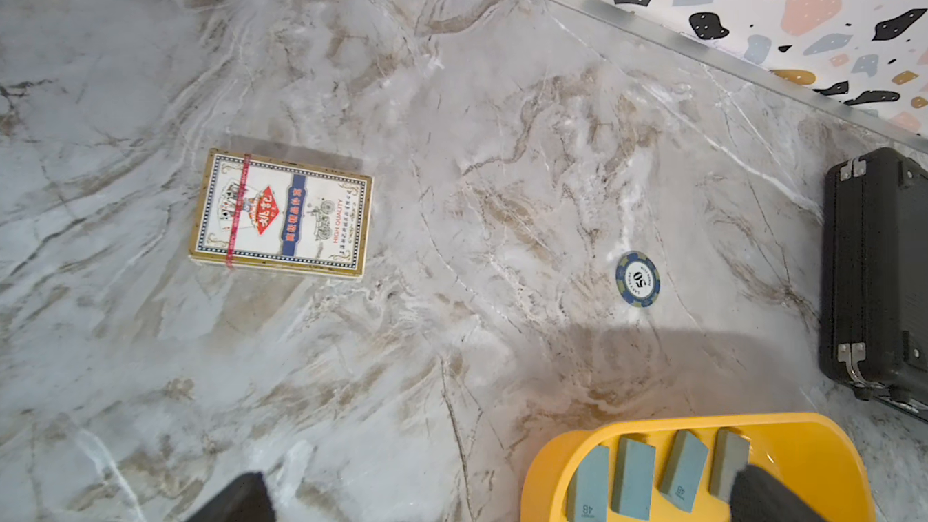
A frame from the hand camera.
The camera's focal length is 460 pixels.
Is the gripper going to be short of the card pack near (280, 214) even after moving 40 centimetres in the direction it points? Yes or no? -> No.
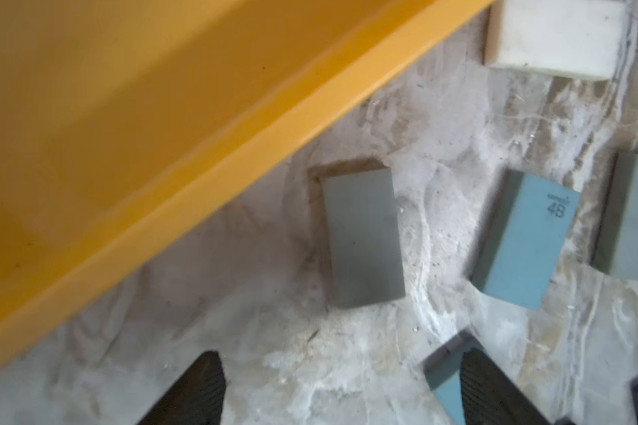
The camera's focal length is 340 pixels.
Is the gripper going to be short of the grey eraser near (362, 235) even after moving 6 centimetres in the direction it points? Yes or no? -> No.
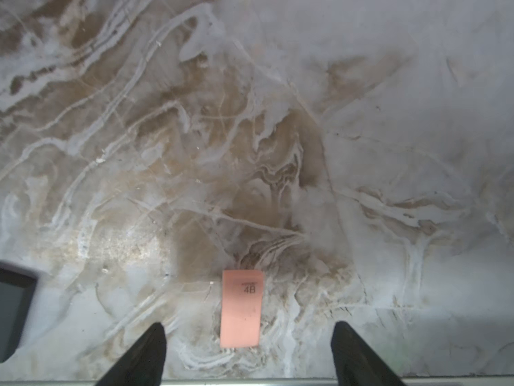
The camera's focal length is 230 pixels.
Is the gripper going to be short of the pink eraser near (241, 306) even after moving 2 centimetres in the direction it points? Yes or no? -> Yes.
